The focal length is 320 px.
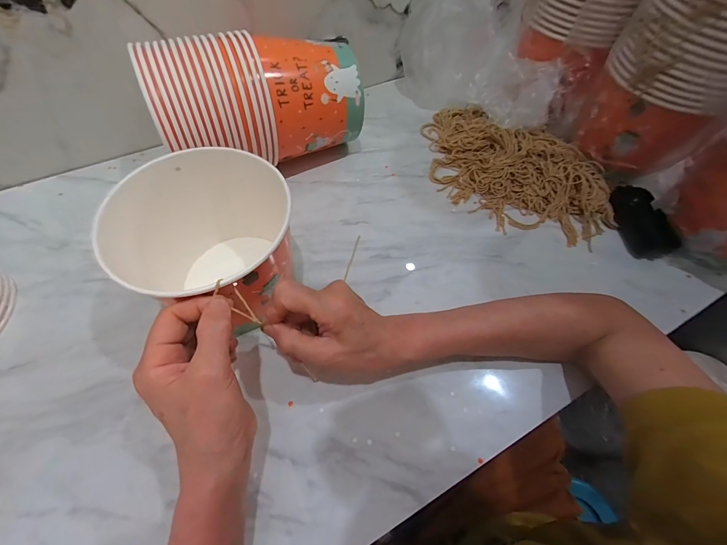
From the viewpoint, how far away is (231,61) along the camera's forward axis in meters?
0.361

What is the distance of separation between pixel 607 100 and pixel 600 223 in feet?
0.532

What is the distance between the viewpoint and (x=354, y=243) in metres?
0.432

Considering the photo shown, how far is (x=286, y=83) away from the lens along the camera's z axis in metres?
0.385

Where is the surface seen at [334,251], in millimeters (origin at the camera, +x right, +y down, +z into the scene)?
(-39, -28, 425)

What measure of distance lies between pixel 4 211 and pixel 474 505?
0.755 metres

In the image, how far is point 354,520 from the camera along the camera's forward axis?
0.932 feet

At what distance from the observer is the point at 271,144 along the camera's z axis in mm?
407

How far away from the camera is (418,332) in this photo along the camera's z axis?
11.59 inches

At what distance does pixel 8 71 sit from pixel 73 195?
0.151 metres

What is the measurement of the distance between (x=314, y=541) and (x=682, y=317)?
48.5 centimetres

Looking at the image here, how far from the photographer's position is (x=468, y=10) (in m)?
0.476

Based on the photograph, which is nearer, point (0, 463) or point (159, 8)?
point (0, 463)

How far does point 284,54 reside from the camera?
0.387 meters

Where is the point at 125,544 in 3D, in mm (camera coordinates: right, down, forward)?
(-203, 232, 272)

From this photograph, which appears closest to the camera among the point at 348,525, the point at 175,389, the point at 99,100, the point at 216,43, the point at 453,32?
the point at 175,389

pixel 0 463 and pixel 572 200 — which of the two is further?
pixel 572 200

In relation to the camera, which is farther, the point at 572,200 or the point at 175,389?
the point at 572,200

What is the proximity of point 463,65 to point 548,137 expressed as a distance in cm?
18.9

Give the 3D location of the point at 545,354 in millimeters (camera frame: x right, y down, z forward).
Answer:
(190, 86, 334)

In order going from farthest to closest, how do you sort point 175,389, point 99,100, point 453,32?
point 453,32, point 99,100, point 175,389

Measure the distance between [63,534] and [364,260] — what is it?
38.1 cm

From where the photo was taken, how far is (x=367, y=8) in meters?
0.505
